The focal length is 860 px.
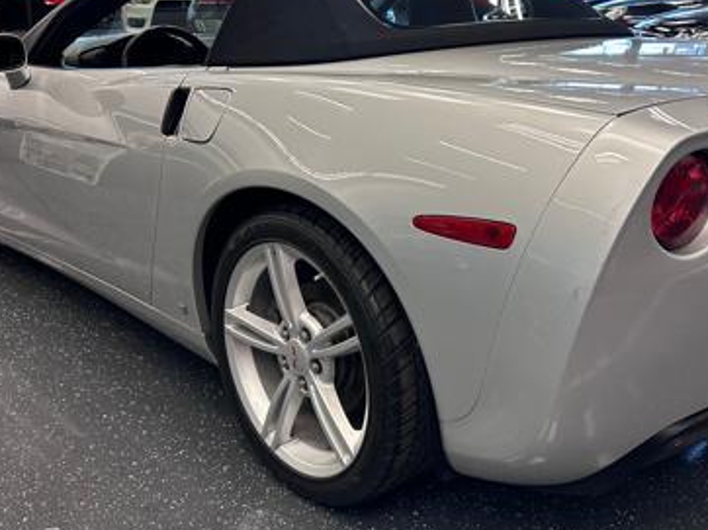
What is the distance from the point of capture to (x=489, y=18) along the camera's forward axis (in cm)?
253

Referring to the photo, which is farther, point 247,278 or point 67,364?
point 67,364

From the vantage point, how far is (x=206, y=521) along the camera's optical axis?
1941 millimetres

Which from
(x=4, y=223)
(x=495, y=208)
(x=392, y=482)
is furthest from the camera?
(x=4, y=223)

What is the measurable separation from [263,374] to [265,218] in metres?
0.45

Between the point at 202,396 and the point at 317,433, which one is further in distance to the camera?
the point at 202,396

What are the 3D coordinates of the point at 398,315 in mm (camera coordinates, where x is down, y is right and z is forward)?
(94, 83, 1610)

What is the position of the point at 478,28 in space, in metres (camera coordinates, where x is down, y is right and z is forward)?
(-0.63, 0.33, 2.26)

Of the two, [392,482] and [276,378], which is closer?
[392,482]

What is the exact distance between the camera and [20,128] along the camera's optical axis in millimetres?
2703

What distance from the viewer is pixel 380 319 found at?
5.29 ft

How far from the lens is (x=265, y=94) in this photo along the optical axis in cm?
185

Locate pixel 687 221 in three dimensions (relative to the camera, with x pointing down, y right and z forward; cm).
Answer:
(-7, 55, 139)

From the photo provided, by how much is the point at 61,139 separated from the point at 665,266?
5.83 feet

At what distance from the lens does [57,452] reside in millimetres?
2227

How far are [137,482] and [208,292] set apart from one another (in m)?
0.47

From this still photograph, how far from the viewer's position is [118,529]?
1.93 metres

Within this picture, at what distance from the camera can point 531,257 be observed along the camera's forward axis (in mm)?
1348

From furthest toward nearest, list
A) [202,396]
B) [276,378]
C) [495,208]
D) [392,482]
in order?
[202,396] > [276,378] > [392,482] > [495,208]

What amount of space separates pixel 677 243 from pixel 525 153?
30 centimetres

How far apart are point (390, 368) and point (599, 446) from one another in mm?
404

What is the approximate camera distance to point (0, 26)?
35.2 feet

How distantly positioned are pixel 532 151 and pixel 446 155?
17cm
